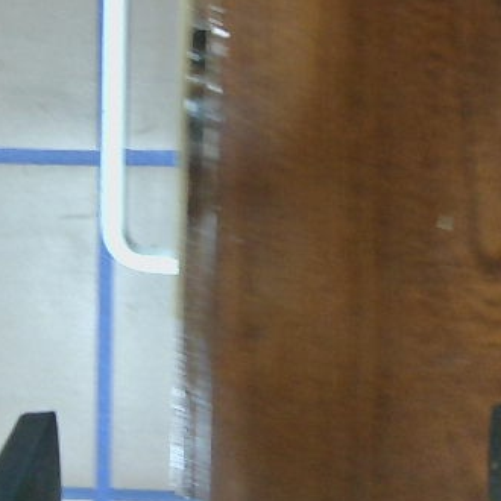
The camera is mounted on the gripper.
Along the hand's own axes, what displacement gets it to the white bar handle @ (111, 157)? 8.0 centimeters to the left / 3.4 centimeters up / 28.6 centimeters forward
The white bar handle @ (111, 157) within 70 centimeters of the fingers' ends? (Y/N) Y
